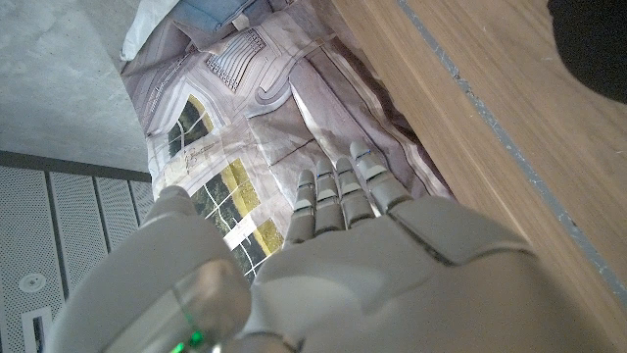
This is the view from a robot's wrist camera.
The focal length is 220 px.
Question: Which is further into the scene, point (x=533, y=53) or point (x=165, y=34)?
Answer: point (x=165, y=34)

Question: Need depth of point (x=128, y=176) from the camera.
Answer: 1482 mm

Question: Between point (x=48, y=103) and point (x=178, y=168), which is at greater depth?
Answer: point (x=48, y=103)

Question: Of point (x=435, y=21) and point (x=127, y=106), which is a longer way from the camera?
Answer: point (x=127, y=106)

